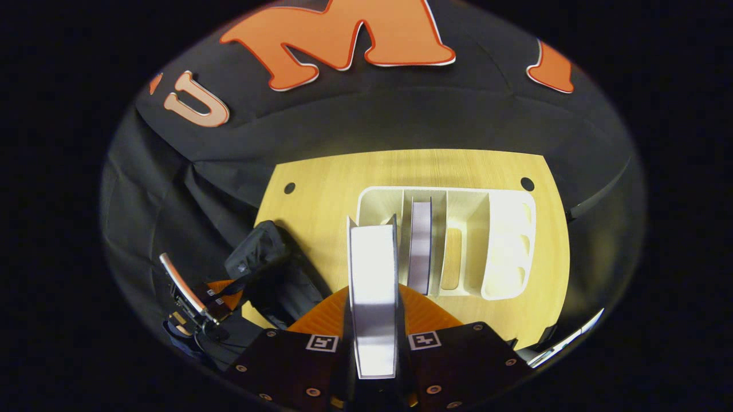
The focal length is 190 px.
Query: depth of pixel <316, 142>
Give it in inches.
Result: About 21.7 inches from the camera.
Query: What's the additional depth of the table at <320, 194> compared with the bookshelf at <504, 246>, in inches?
Result: My estimate is 13.7 inches.
Query: Which of these is closer to the viewer: the book at <373, 286> or pixel <348, 173>?
Result: Going with the book at <373, 286>.
Query: Please tell me the depth of pixel <418, 210> as seen from the camera. Give it in inches.
Result: Looks like 11.0 inches.
Query: Is pixel <432, 116> more remote from the camera than pixel <464, 94>?
Result: Yep.
Query: which of pixel <367, 280> and pixel <342, 82> does the camera see from farther away
Result: Probably pixel <342, 82>.
Query: I'd like to know the distance between the bookshelf at <504, 246> and pixel <348, 173>. Give it in inches.
Result: Straight line: 20.6 inches.
